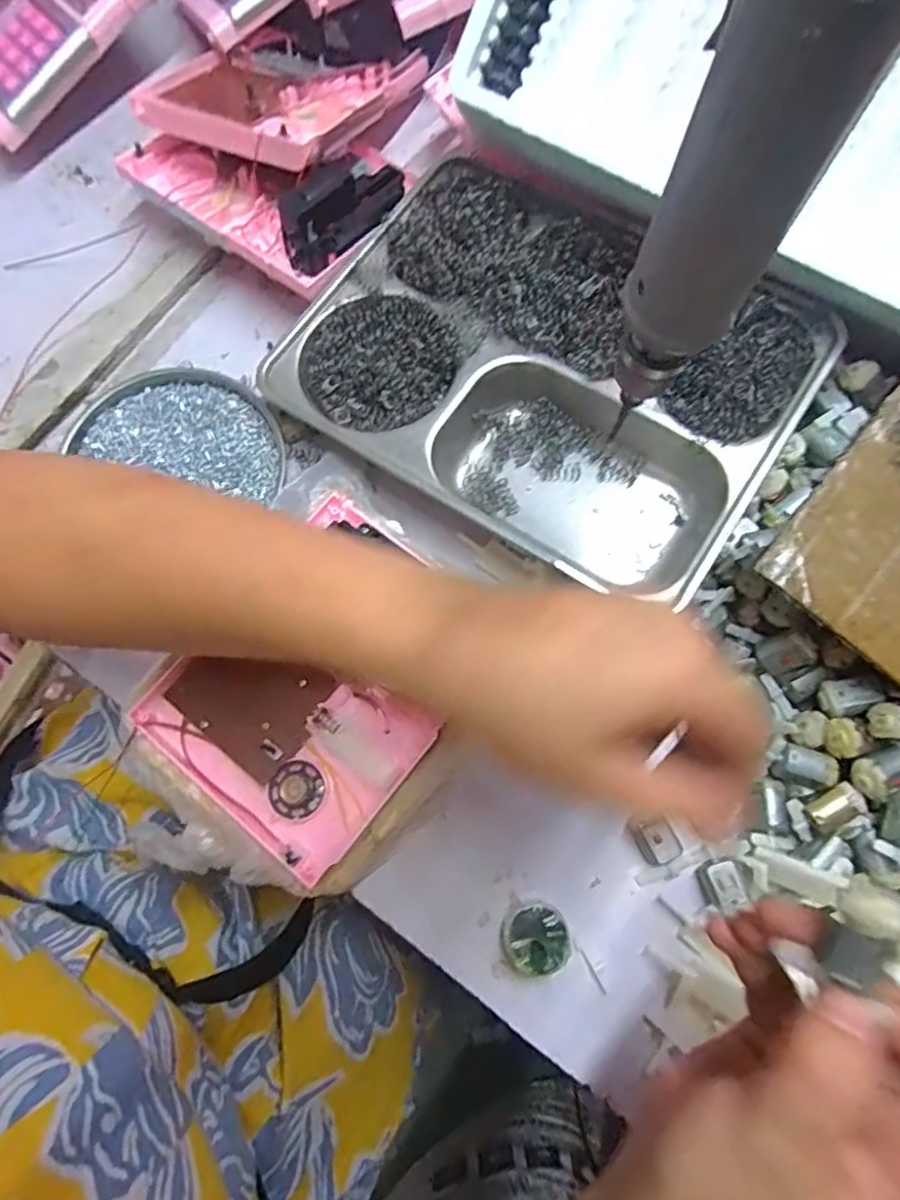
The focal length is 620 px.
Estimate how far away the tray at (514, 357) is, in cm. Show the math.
Endpoints: (361, 249), (759, 483)
Physical size ~ 27.3 cm
Apparent size = sqrt((759 - 361)**2 + (483 - 249)**2) = 462 px
Depth = focal length * physical size / apparent size = 620 * 27.3 / 462 = 36.6 cm
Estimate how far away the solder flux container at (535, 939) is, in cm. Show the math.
Endpoints: (535, 901), (535, 979)
Physical size ~ 4.0 cm
Apparent size = 979 - 901 = 78 px
Depth = focal length * physical size / apparent size = 620 * 4.0 / 78 = 31.8 cm
